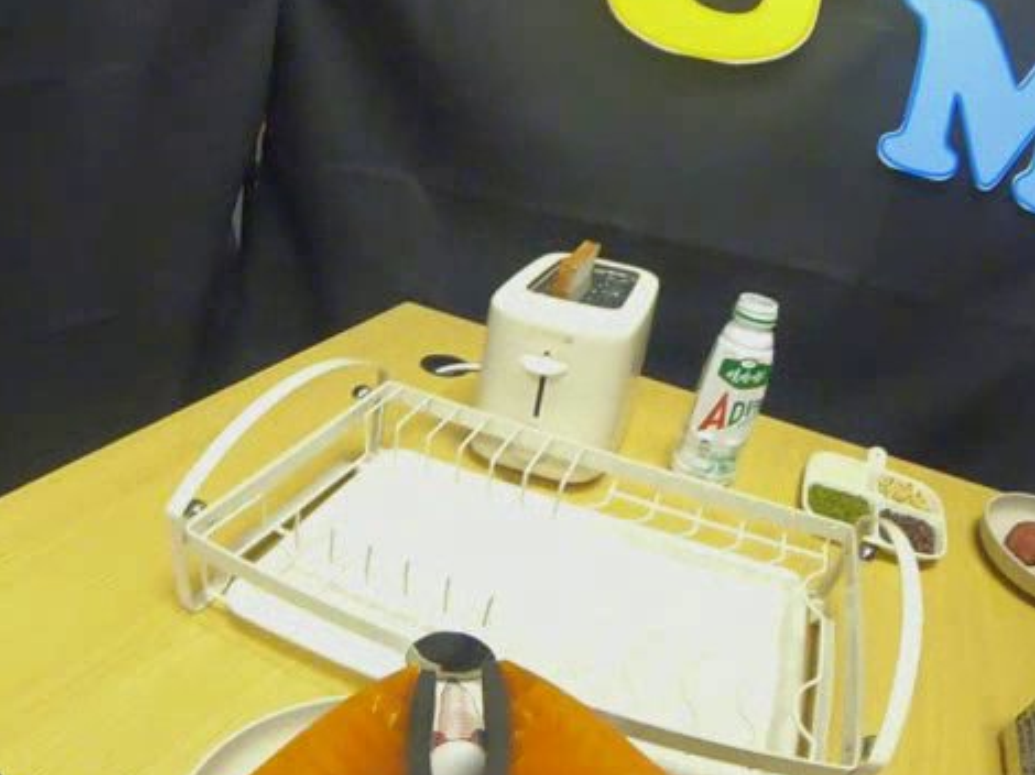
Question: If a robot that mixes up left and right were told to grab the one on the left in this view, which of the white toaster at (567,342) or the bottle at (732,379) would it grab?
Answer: the bottle

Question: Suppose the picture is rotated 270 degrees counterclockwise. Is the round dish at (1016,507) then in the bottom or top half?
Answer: bottom

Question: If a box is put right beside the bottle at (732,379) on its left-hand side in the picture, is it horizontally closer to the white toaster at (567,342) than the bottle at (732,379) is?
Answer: yes

